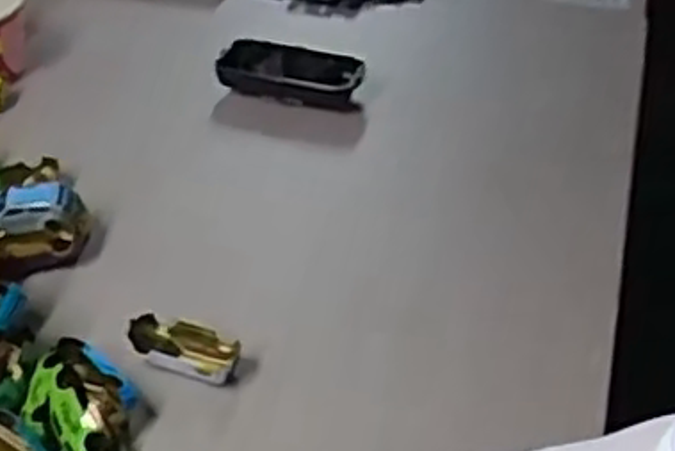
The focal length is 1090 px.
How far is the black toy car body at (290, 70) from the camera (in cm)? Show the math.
Edge pixels: (216, 59), (359, 85)
Real span ≈ 10.9 cm
Apparent span = √((359 − 216)² + (85 − 59)²) = 145 px
Distance = focal length × real span ÷ apparent span = 1090 × 10.9 ÷ 145 = 81.9 cm
